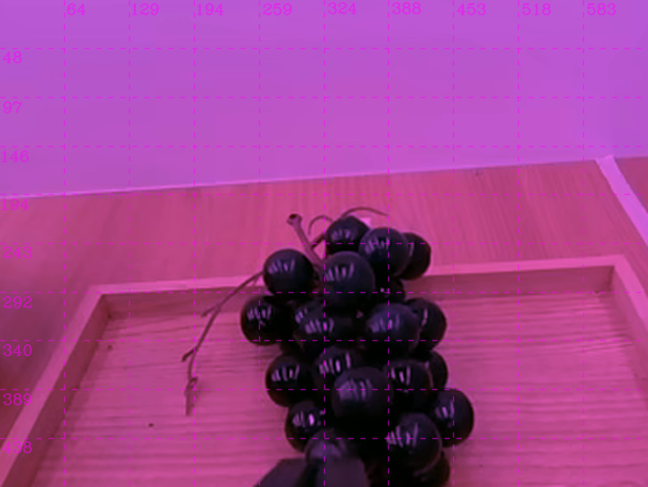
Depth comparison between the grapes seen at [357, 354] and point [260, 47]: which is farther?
Of the grapes seen at [357, 354] and point [260, 47], the one sitting further away is point [260, 47].

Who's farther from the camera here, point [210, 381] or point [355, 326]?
Looking at point [210, 381] and point [355, 326], the one further back is point [210, 381].

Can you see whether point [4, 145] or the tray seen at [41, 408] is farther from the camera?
In this photo, of point [4, 145] and the tray seen at [41, 408], the more distant one is point [4, 145].

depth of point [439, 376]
The range from the camera to point [439, 376] is 11 in.

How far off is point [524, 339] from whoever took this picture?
From the lens, point [524, 339] is about 12 in away.

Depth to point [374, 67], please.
The distance between the lens and point [374, 67] is 18 in.

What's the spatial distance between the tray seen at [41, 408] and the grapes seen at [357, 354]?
In the real scene, the tray seen at [41, 408] and the grapes seen at [357, 354] are separated by 5 in, point to point.

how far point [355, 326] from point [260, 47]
distance from point [355, 326] to point [260, 47] is roughly 9 in

